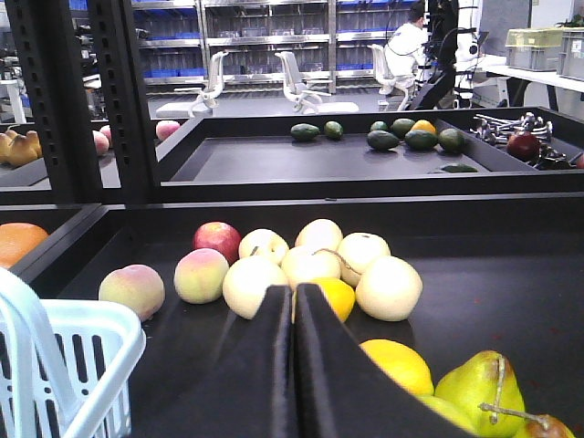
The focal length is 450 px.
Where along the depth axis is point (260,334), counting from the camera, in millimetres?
90 mm.
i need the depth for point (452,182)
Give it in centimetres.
87.5 cm.
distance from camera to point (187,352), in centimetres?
53.9 cm.
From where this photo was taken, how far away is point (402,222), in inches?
31.2 in.
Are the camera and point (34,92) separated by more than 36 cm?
Yes.
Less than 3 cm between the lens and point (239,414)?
No.
